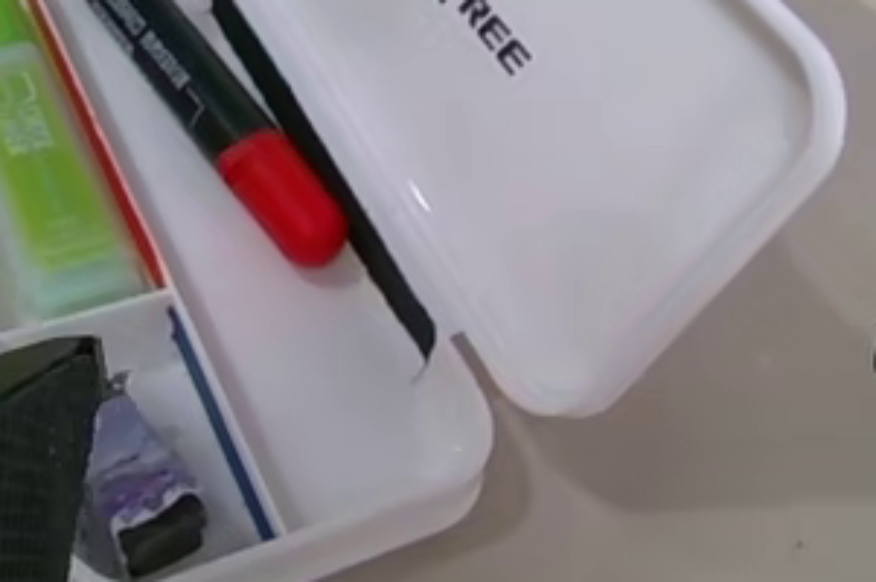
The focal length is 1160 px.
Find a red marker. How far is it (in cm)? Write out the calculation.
Pixel: (202, 91)
Endpoints: (181, 123), (237, 77)
Size in pixels = √((237 − 181)² + (123 − 77)²) = 72 px
True size ≈ 1.8 cm
Depth = focal length × true size ÷ size in pixels = 1160 × 1.8 ÷ 72 = 29.0 cm
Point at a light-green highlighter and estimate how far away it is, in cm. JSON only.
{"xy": [18, 138], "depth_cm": 26.6}
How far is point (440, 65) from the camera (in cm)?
25.1
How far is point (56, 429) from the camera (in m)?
0.09
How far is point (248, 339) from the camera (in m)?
0.26
